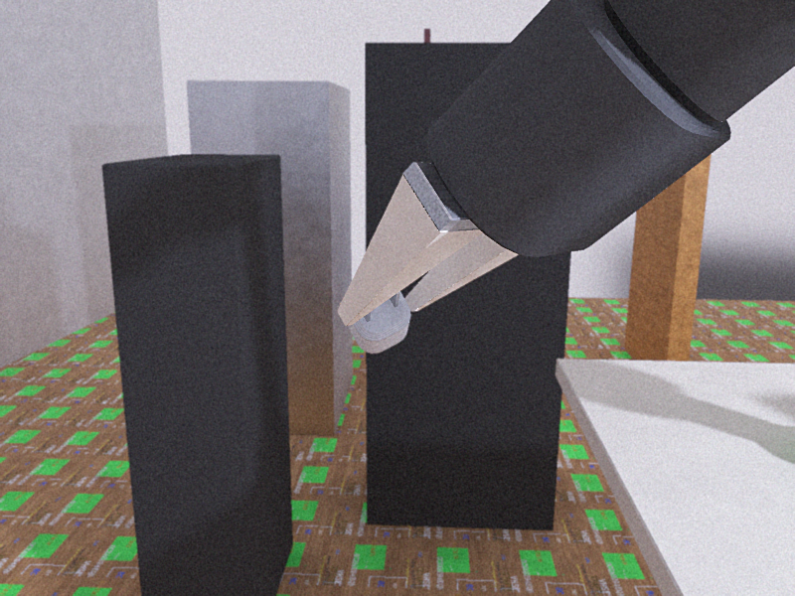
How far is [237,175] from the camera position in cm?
136.0

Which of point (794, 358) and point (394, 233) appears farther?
point (794, 358)

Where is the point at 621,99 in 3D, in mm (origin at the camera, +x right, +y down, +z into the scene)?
(57, -50, 179)

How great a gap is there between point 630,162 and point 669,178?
37mm

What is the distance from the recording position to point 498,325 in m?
1.943

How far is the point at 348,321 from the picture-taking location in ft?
0.875

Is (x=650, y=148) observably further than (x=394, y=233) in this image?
No

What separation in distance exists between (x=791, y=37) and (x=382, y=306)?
164 millimetres

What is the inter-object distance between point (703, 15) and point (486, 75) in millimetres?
58

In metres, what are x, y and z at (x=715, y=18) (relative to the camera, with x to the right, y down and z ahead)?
(0.080, -0.070, 0.178)

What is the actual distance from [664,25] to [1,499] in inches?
100.30

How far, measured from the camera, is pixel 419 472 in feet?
6.759

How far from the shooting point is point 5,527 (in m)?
2.085

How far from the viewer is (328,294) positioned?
2.577 meters

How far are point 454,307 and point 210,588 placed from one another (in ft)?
3.008

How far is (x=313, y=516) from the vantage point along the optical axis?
7.084 ft

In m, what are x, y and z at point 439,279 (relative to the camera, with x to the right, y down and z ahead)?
(0.017, -0.008, 0.292)

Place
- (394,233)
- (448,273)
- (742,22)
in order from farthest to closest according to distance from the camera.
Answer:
1. (448,273)
2. (394,233)
3. (742,22)

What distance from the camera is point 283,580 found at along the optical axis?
72.99 inches

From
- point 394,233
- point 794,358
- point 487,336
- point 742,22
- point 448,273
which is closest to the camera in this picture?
point 742,22

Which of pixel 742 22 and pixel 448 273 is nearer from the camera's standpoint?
pixel 742 22

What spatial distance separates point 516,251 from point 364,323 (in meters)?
0.086

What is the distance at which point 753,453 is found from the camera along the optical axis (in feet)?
2.541
